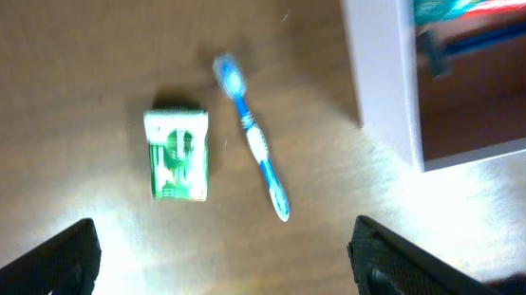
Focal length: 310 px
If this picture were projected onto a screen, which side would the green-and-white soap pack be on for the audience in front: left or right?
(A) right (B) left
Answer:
(B)
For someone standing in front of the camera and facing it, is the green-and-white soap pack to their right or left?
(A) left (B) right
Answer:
(B)
